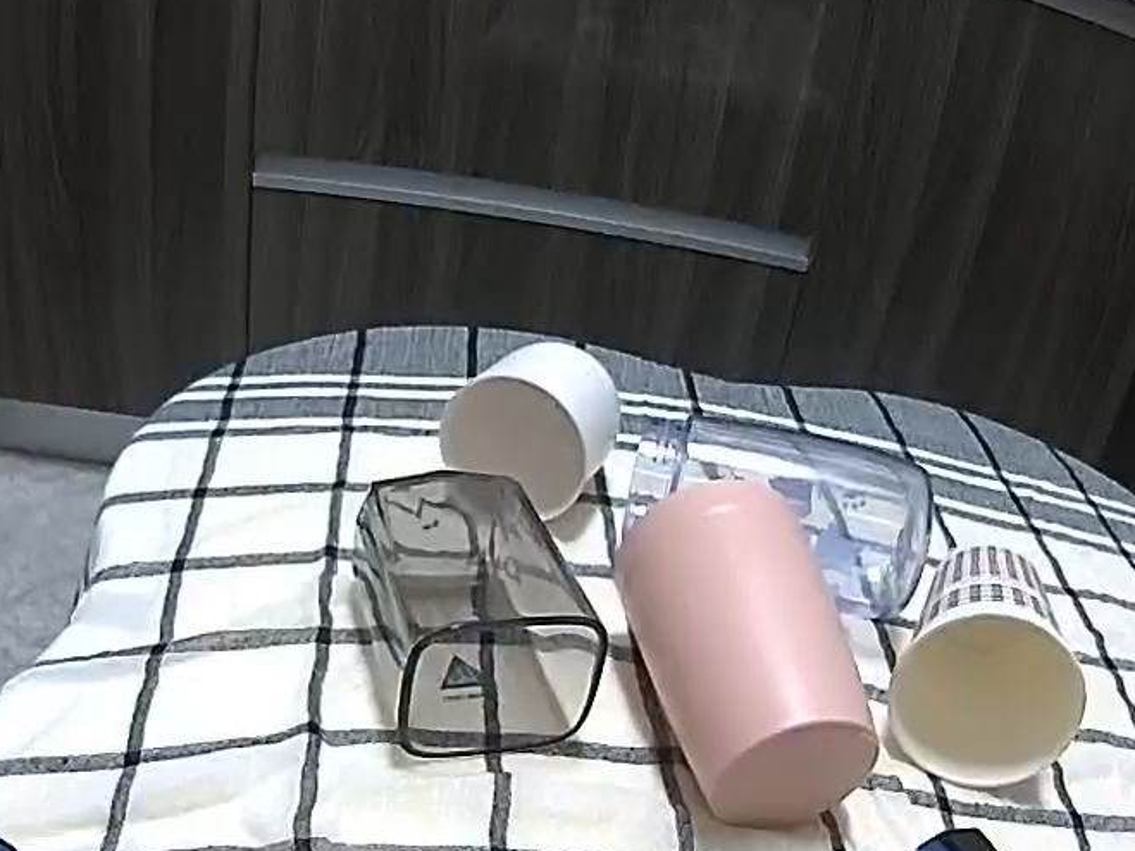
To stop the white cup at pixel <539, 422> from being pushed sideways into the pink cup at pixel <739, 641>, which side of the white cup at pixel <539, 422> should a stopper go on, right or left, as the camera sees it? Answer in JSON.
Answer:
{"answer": "right"}
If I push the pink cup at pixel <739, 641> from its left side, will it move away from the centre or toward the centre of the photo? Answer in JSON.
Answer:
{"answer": "away from the centre"}
